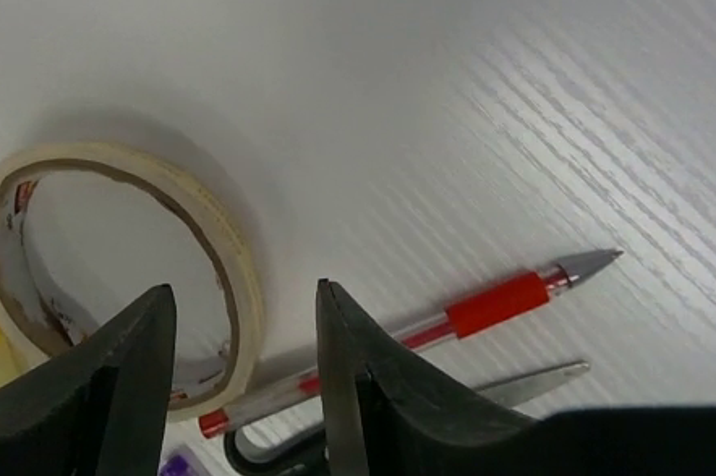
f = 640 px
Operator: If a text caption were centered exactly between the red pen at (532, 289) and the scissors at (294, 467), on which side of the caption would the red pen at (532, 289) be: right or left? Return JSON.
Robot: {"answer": "right"}
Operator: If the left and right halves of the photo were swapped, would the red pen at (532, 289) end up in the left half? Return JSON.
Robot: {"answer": "yes"}
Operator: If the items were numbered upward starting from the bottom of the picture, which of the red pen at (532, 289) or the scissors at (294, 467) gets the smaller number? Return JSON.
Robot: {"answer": "the scissors"}
